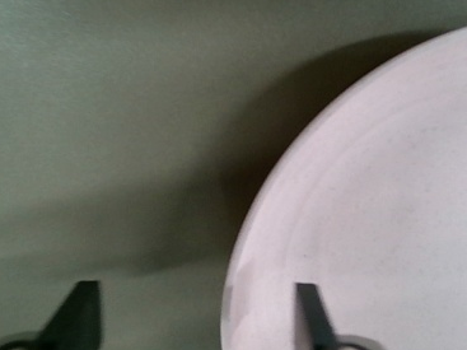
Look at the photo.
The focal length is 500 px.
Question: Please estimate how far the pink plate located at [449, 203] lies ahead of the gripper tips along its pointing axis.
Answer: 28 millimetres ahead.

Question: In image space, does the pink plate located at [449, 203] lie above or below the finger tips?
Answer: In the picture, the pink plate located at [449, 203] is above the finger tips.

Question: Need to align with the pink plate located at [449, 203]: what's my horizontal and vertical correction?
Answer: Move 96 millimetres to the right and 35 millimetres up to align with the pink plate located at [449, 203].

